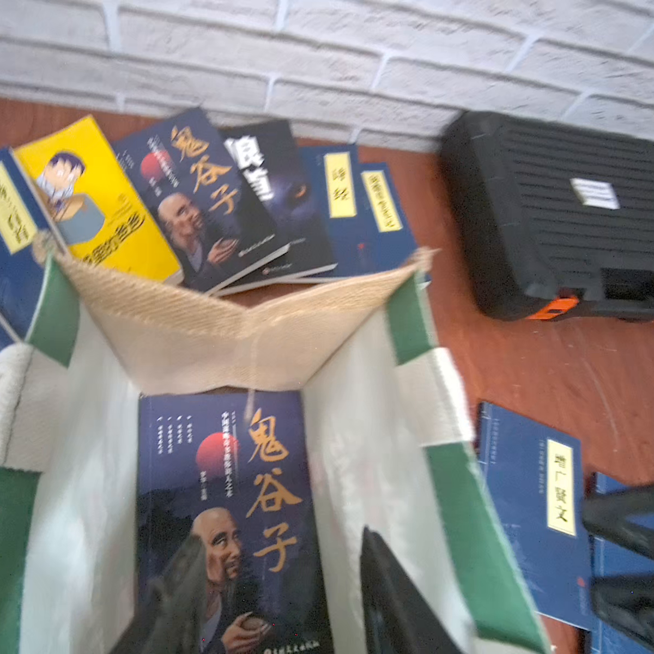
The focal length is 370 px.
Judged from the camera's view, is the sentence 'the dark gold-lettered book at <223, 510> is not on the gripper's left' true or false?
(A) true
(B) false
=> B
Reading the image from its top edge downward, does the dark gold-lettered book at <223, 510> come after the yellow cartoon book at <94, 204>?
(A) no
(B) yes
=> B
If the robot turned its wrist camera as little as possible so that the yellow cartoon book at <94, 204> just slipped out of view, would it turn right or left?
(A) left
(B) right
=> B
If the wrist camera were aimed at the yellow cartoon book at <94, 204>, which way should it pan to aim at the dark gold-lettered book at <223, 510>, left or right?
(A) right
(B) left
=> A
